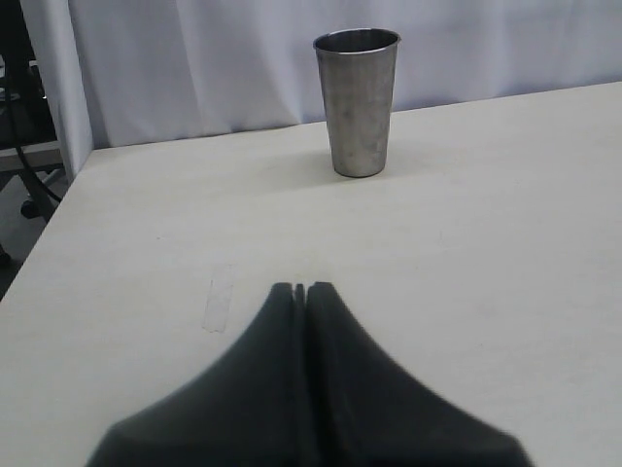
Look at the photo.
**how far between the surface at x=517, y=254 and the surface at x=350, y=248
Use metres.**
About 0.142 m.

**The surface at x=239, y=68 from the surface at x=517, y=387, distance (metres)?**
roughly 0.506 m

**How big is the depth gap between the surface at x=350, y=248 and the surface at x=517, y=387 (metres)?**
Roughly 0.136 m farther from the camera.

**Out of the surface at x=517, y=254 and the surface at x=315, y=28, which one is the farther away?**
The farther one is the surface at x=315, y=28.

**Depth of the surface at x=17, y=409 from the viewer (metres)?**
I'd estimate 0.329 m.

**So how far away from us is the surface at x=239, y=68 in this picture (metres)?**
0.642 m or so.

